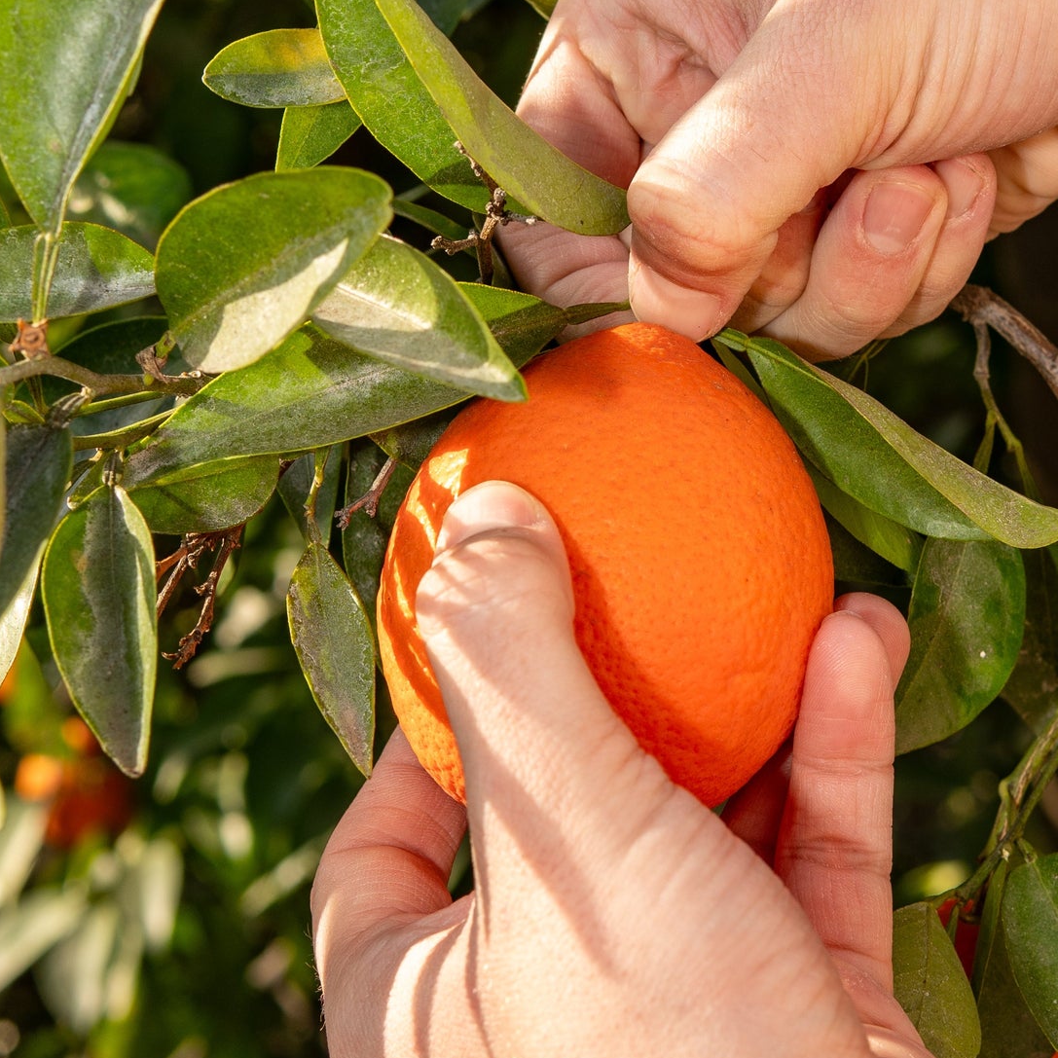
| the ripe orange near [638, 550] depth from viewpoint (inches) | 16.3 |
| true width of the ripe orange near [638, 550] (inches) | 3.0 |
